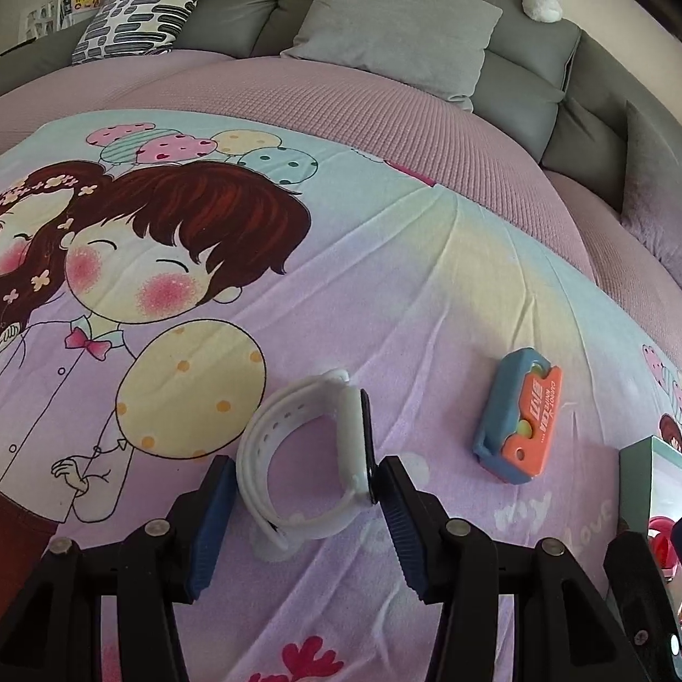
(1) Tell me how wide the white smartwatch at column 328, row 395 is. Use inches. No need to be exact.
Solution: Approx. 2 inches
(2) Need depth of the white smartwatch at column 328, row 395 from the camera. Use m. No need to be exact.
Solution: Approx. 0.13 metres
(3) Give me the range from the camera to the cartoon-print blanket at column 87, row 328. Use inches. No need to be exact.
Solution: Approx. 5 inches
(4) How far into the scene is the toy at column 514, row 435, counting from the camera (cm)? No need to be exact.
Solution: Approx. 13 centimetres
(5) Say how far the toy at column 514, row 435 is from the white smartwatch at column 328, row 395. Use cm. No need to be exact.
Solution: Approx. 9 centimetres
